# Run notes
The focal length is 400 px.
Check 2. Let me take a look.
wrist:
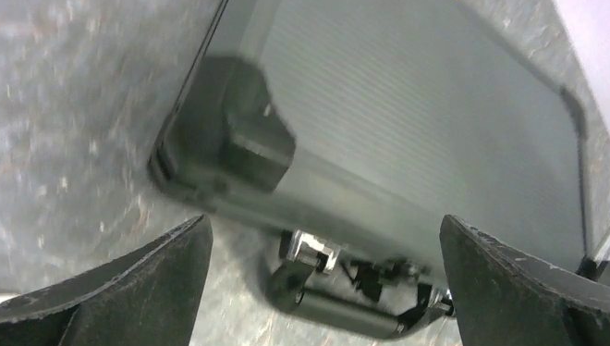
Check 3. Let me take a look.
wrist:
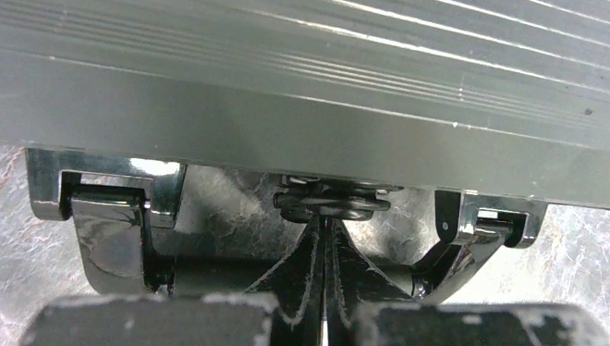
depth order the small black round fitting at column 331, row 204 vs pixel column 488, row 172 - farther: the small black round fitting at column 331, row 204
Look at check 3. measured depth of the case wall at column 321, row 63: 7 cm
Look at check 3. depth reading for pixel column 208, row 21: 6 cm
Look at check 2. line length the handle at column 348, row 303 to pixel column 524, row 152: 17 cm
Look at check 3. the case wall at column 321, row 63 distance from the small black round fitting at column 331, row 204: 5 cm
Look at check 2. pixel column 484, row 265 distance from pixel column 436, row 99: 17 cm
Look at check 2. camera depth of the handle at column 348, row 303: 29 cm
